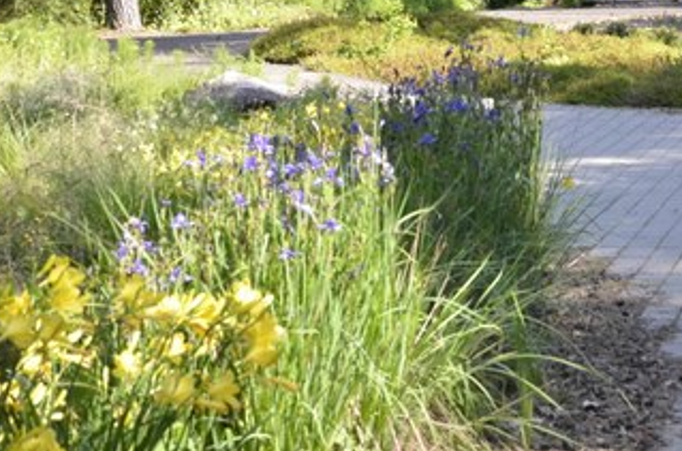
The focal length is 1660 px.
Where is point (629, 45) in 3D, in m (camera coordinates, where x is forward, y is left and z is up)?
(19.79, -3.49, 2.17)

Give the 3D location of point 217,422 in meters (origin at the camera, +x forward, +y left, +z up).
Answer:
(4.34, 0.31, -0.50)

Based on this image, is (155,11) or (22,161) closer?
(22,161)

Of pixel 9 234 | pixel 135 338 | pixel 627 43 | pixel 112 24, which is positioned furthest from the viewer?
pixel 112 24

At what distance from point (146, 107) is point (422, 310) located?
409cm

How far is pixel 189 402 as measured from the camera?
337cm

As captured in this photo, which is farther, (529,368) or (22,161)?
(22,161)

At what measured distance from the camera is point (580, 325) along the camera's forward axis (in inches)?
278

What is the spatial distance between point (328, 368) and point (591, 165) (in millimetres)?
7688

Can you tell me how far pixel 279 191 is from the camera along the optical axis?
523cm

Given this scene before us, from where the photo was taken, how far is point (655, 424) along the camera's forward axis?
5.82 meters

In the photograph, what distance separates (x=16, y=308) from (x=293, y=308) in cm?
142

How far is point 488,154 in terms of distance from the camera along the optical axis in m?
7.01

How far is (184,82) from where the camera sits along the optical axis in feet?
35.9

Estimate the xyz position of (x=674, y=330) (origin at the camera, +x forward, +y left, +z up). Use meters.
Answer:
(7.16, -1.45, -0.46)

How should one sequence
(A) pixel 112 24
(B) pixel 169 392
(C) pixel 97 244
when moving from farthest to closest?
(A) pixel 112 24
(C) pixel 97 244
(B) pixel 169 392

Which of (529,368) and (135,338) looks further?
(529,368)

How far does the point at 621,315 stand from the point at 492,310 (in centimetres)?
185

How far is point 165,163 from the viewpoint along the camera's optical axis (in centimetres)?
693

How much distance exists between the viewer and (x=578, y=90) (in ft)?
54.1

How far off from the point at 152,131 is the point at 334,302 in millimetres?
3393

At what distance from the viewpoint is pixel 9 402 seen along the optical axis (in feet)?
11.3

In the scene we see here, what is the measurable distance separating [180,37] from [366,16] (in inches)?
186
